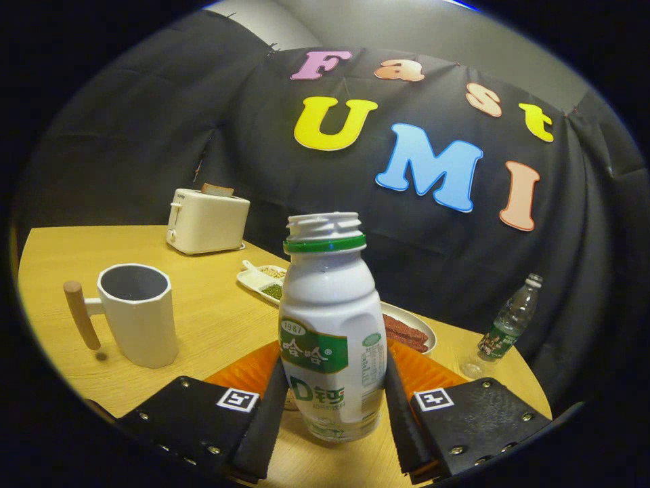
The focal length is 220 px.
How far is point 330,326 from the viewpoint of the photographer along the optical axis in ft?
0.28

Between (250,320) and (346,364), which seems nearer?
(346,364)

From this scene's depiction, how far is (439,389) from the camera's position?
6.3 centimetres

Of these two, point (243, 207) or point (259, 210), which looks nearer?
point (243, 207)

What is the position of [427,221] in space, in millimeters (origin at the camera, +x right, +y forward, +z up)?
(328, 659, 87)

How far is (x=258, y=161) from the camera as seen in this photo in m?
0.86

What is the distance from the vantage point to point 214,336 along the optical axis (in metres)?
0.24

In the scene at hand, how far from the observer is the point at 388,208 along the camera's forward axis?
27.52 inches

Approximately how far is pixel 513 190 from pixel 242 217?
0.90m

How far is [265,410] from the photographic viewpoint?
0.202ft

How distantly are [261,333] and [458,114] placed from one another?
95.8cm

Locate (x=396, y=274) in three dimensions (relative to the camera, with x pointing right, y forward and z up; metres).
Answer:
(0.236, 0.702, -0.114)

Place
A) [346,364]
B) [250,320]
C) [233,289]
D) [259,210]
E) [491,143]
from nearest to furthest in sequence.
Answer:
[346,364] → [250,320] → [233,289] → [491,143] → [259,210]

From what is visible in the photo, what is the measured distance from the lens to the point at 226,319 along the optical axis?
0.949 ft

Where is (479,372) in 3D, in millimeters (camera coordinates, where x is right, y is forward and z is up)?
(256, 243, -246)

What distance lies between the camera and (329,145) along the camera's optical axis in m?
0.75

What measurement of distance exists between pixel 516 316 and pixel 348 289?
338mm

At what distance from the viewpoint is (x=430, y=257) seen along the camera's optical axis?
662 mm

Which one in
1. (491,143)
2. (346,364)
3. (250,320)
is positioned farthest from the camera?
(491,143)

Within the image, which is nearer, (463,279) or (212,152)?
(463,279)

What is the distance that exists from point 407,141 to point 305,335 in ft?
2.58

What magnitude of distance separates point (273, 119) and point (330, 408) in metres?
1.08

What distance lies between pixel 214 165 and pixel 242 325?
983 millimetres
